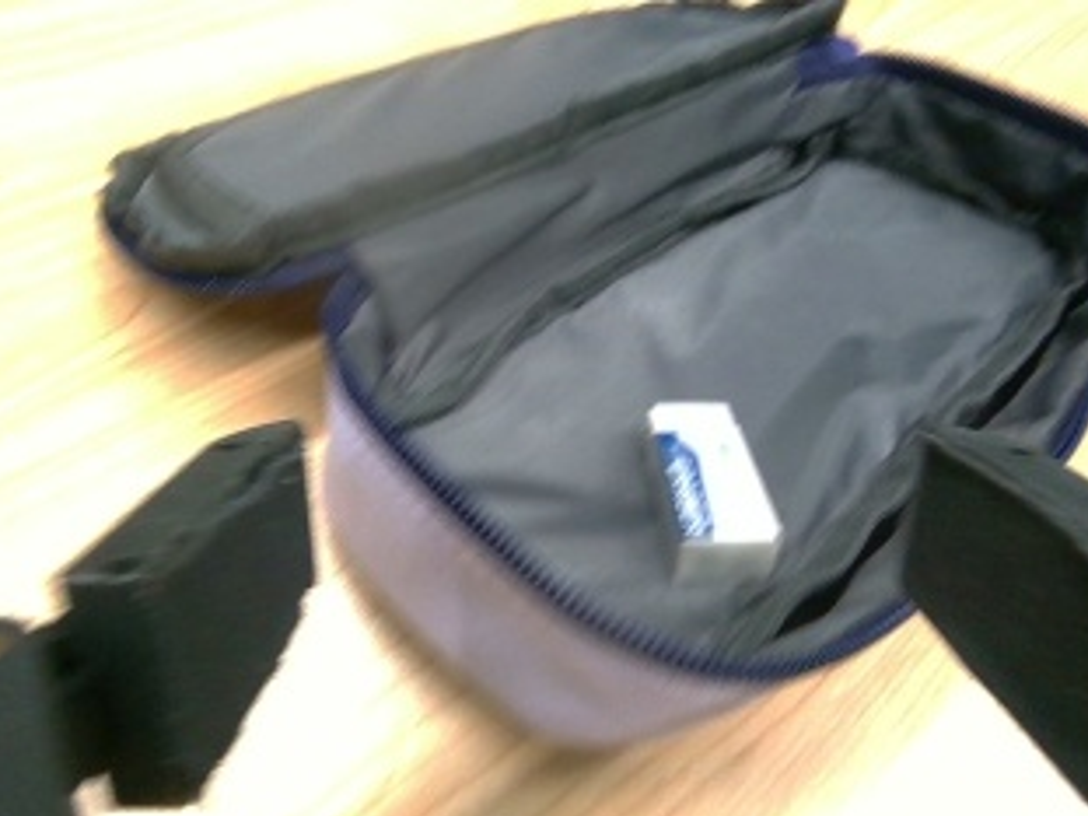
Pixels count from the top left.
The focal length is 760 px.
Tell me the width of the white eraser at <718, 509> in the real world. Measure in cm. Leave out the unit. 2
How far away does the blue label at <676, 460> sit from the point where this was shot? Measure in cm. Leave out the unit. 16
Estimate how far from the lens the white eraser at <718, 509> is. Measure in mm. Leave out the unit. 143
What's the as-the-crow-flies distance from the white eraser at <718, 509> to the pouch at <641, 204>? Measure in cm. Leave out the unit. 10
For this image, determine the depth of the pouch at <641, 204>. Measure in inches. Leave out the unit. 8
